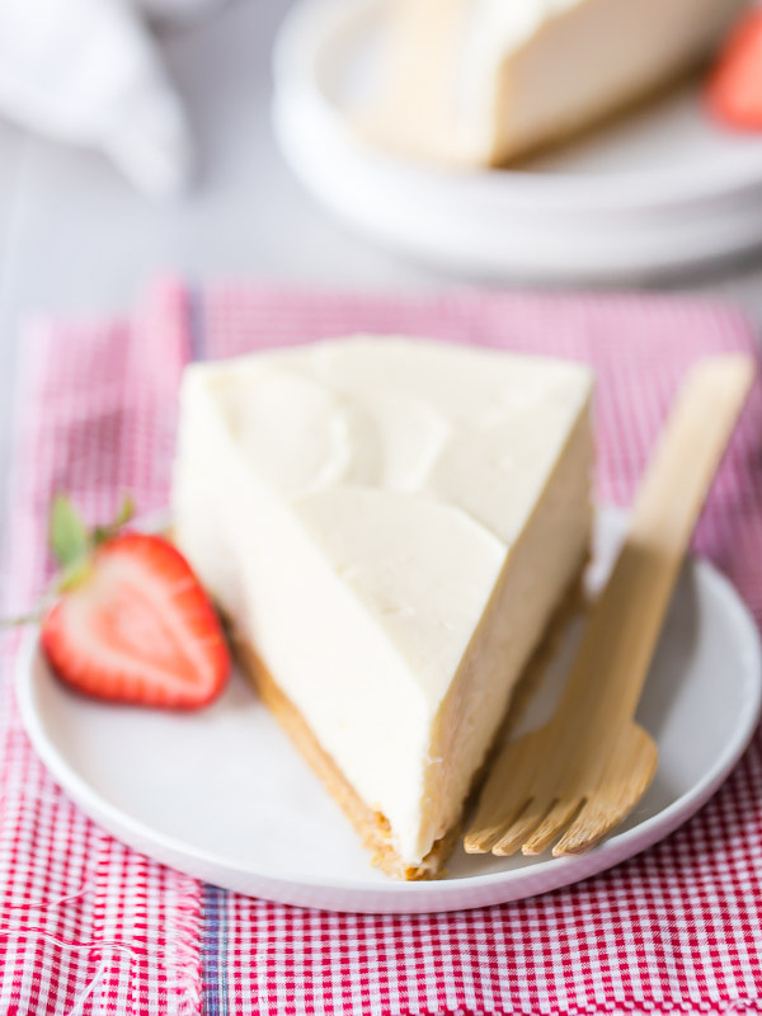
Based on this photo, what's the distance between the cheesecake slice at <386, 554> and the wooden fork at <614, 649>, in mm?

The estimated distance from the wooden fork at <614, 649> to the cheesecake slice at <386, 554> is 55 millimetres.

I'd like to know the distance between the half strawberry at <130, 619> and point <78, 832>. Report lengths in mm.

The 3D distance between the half strawberry at <130, 619> and point <78, 832> comes to 43 millimetres.

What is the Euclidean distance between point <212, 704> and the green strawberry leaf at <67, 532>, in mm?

The real-world distance between point <212, 704> and the green strawberry leaf at <67, 532> is approximately 44 millimetres.

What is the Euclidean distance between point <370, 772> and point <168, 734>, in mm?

From point <370, 772> to point <168, 734> it is 43 millimetres.

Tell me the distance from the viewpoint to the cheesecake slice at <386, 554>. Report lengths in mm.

From where the picture was taken, the cheesecake slice at <386, 554> is about 344 millimetres away.

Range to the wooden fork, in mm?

Seen from the camera, the wooden fork lies at a depth of 372 millimetres.

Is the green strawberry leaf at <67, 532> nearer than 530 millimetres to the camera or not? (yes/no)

yes

